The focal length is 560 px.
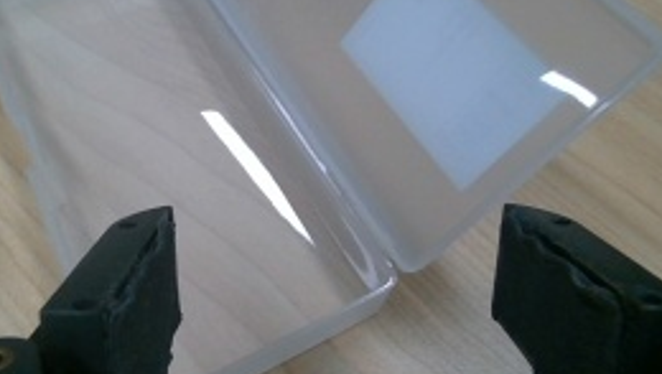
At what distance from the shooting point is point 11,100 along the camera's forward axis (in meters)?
0.176

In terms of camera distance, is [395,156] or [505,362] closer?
[505,362]

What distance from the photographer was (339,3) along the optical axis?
217 mm

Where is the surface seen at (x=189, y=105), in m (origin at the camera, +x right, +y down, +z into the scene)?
(-0.047, -0.027, 0.183)

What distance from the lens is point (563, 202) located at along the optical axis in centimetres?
17.6

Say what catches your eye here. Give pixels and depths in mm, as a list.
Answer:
- tray (133,115): 179 mm

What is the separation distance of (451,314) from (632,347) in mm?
84

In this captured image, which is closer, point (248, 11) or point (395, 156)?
point (395, 156)

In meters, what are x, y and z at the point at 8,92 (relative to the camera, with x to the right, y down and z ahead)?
(-0.108, -0.032, 0.178)

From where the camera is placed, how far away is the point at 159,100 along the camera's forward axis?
0.183m

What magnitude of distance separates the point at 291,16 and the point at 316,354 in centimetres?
12.8

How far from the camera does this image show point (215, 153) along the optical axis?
173mm

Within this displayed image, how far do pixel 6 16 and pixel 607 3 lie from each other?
231 millimetres

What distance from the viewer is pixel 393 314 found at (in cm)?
15.0

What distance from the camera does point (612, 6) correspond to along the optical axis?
0.743ft

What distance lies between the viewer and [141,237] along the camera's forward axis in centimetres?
8.4

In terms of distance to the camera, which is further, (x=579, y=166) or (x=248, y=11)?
(x=248, y=11)
